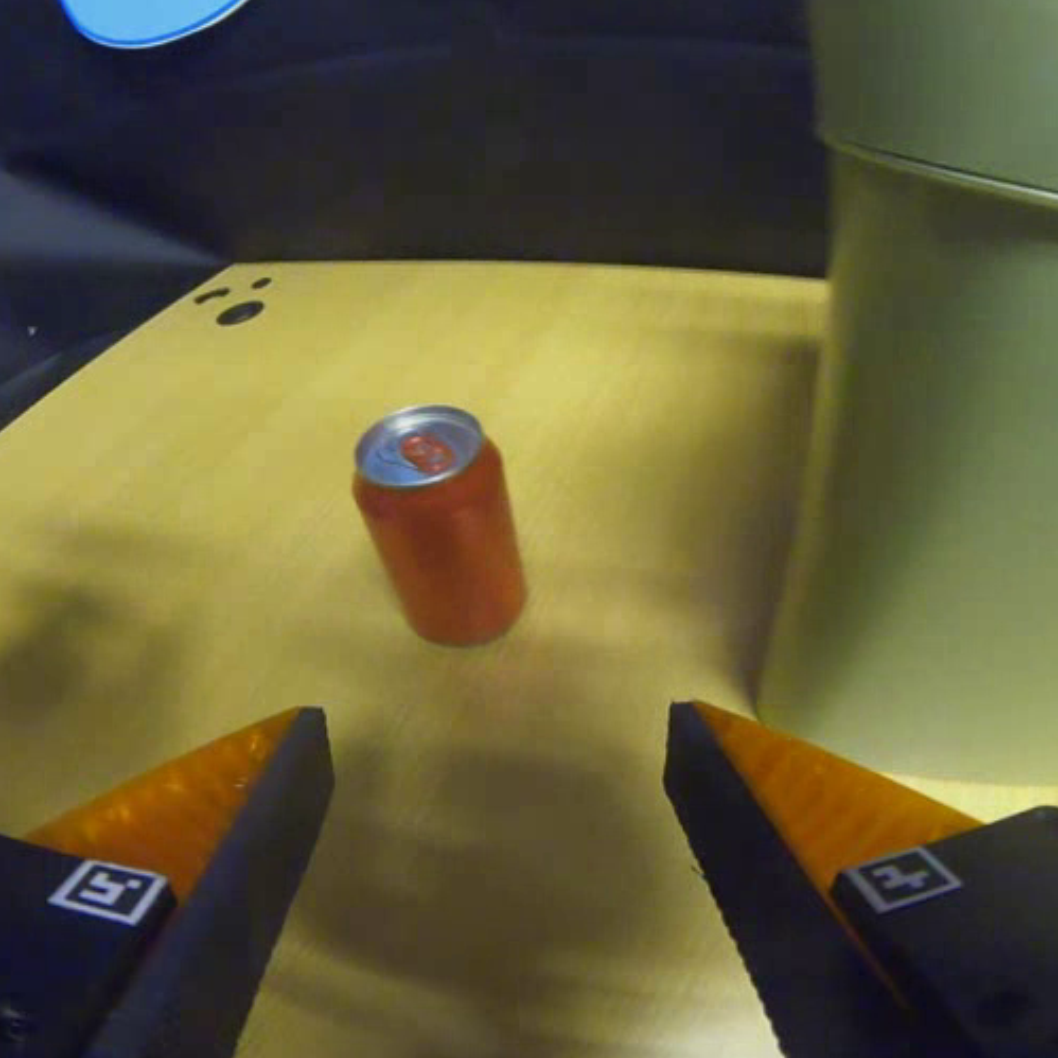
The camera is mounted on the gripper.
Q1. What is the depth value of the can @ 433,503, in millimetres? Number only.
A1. 244

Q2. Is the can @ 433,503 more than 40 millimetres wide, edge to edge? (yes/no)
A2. yes

